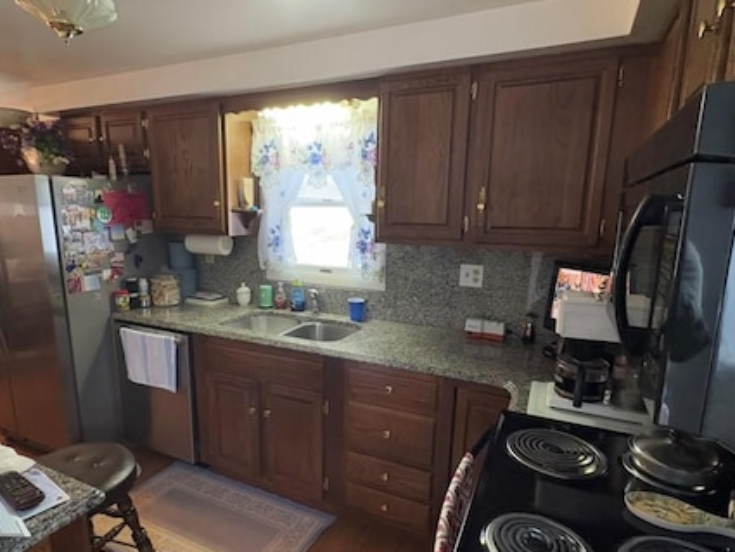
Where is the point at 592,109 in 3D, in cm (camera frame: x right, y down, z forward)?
(85, -62, 179)

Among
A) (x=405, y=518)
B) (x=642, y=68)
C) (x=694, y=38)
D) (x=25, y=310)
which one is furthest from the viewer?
(x=25, y=310)

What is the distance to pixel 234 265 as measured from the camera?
9.62 feet

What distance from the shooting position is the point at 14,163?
300cm

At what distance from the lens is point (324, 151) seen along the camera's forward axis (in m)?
2.56

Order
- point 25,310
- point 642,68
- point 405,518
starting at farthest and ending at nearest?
point 25,310, point 405,518, point 642,68

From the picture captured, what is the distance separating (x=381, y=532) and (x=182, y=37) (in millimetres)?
2493

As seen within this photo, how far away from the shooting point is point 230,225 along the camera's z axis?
2600 mm

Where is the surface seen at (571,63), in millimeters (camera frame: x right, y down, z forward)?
(771, -803, 1803)

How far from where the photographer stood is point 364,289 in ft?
8.42

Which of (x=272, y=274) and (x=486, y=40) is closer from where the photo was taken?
(x=486, y=40)

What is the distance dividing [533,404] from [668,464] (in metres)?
0.46

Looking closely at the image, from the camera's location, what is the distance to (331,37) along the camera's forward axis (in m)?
2.09

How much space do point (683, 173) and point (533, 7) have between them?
4.51 feet

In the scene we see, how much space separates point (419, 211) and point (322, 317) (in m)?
0.92

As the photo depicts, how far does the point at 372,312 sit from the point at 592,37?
5.13 feet

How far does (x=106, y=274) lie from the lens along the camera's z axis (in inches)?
103

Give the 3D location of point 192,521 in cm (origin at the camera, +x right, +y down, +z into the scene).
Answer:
(-86, 121, 211)

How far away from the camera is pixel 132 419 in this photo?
2.70 m

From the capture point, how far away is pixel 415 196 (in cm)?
207

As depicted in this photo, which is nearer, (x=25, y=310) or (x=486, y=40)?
(x=486, y=40)

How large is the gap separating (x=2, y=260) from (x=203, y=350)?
1336 millimetres

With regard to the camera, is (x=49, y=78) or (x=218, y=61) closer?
(x=218, y=61)
